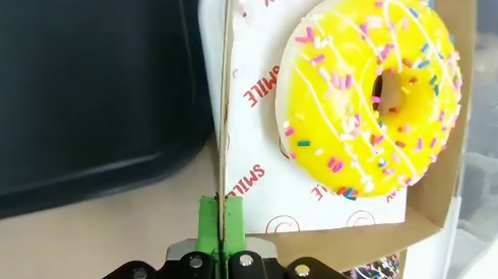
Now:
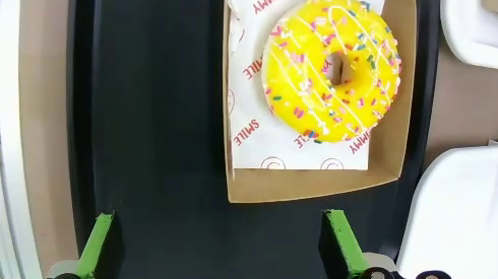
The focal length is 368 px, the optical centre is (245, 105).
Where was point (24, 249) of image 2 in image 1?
out of view
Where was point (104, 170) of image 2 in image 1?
out of view
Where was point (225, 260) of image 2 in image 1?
out of view
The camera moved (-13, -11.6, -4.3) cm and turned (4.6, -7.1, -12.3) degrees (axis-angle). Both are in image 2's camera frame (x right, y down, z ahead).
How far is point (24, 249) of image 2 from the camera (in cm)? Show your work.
Same point in image 1: out of view, so can't triangulate
Estimated depth ≈ 32.7 cm
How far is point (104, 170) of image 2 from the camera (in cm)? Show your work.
Same point in image 1: out of view, so can't triangulate
Estimated depth ≈ 22.8 cm
